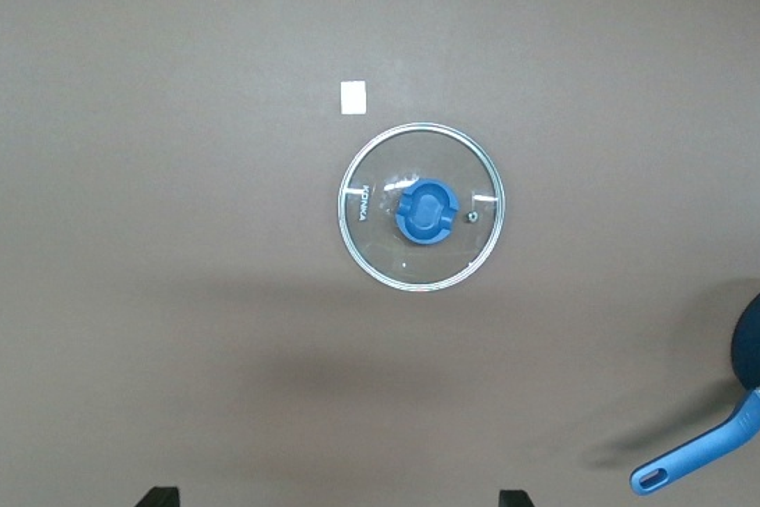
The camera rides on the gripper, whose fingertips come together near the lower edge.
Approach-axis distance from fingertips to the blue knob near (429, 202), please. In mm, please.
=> ~362 millimeters
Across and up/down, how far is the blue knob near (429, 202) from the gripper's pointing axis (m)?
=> right: 0.060 meters, up: 0.120 meters
